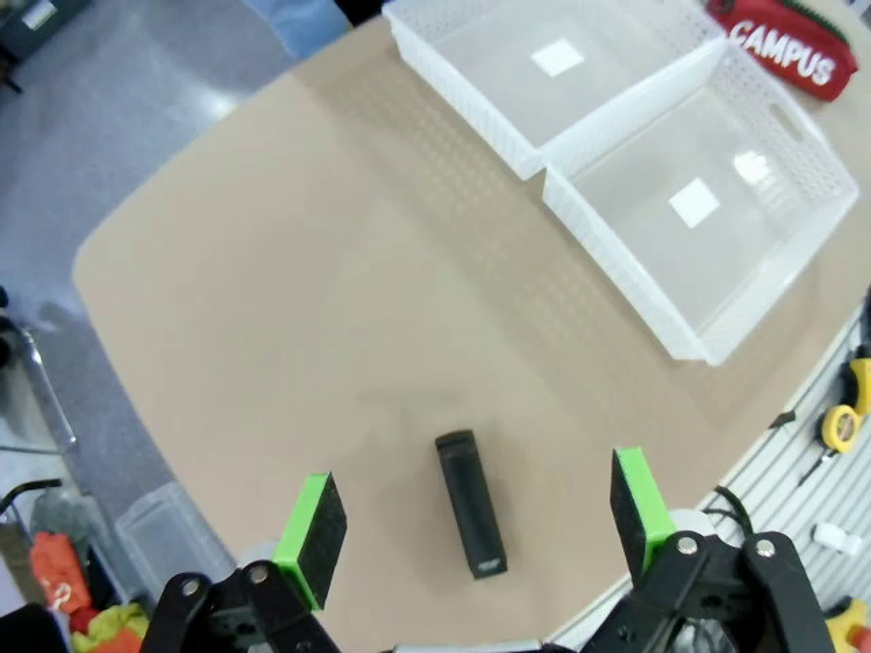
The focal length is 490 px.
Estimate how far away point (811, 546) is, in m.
0.505
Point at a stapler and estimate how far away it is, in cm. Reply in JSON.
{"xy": [471, 506], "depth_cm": 36.0}
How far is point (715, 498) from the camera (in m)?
0.521
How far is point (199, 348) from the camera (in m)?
0.420
